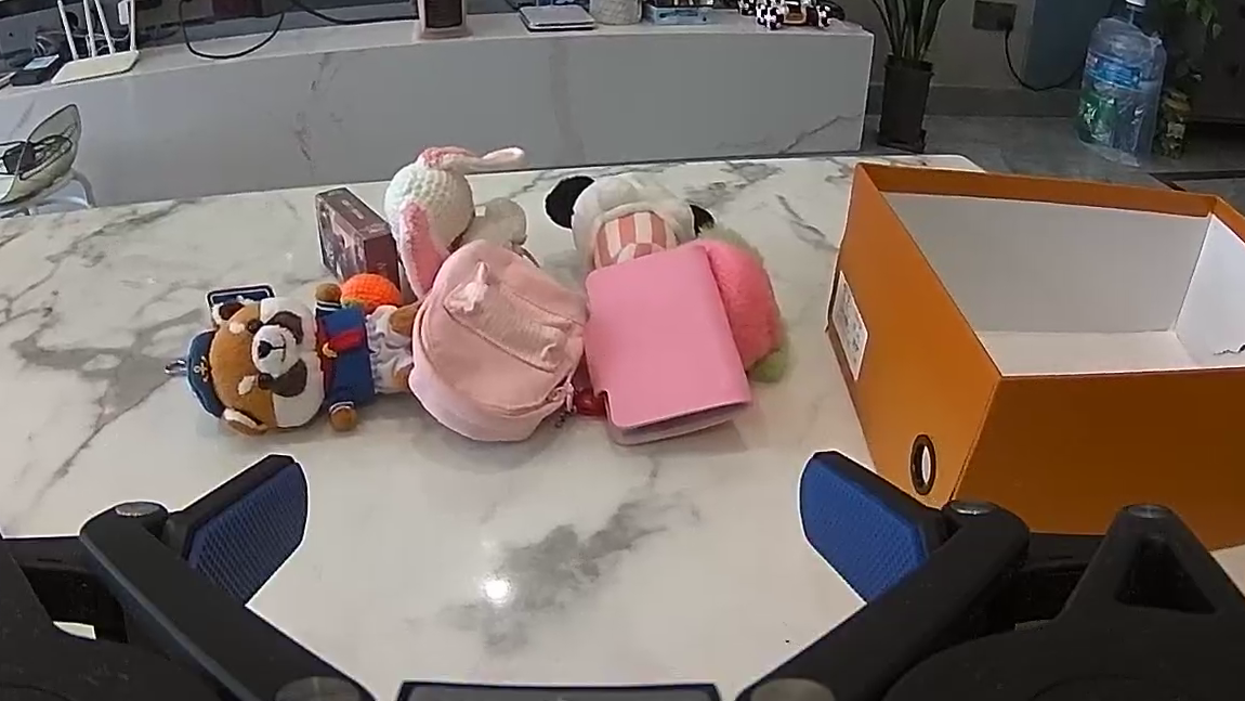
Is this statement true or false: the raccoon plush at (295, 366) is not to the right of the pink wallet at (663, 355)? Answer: True
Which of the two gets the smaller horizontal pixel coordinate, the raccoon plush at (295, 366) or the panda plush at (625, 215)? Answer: The raccoon plush
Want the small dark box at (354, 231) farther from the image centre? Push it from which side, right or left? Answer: Right
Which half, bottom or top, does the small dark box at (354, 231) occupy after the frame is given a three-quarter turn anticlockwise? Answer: Top
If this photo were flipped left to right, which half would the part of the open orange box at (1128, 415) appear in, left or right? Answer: Left
